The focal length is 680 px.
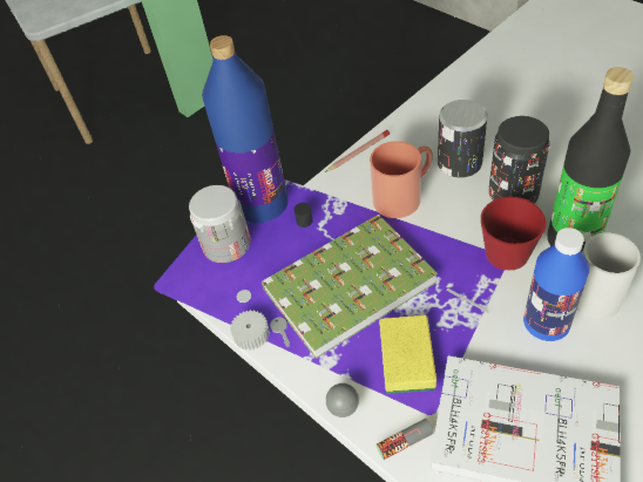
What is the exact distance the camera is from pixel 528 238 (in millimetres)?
994

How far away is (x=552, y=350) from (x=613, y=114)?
0.314 metres

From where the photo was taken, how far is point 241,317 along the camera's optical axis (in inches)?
37.68

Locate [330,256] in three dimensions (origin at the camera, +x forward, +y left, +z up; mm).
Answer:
(1012, -13, -23)

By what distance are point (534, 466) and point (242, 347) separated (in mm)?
406

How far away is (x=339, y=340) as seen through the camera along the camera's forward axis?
93.8cm

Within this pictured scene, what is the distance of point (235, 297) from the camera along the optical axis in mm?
1009

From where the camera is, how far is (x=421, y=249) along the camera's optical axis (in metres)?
1.029

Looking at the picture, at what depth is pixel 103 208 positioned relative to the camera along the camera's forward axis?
2.236 m

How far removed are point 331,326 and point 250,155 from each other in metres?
0.272

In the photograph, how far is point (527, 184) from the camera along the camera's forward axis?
1008 mm

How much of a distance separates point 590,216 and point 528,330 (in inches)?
6.92

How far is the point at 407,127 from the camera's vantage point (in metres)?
1.204

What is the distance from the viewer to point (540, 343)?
0.909 metres

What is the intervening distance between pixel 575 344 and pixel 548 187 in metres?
0.287

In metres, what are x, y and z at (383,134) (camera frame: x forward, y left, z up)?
(1.184, -0.108, 0.187)

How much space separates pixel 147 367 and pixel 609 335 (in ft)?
4.208

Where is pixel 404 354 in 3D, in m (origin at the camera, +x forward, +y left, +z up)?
(0.890, -0.108, -0.149)
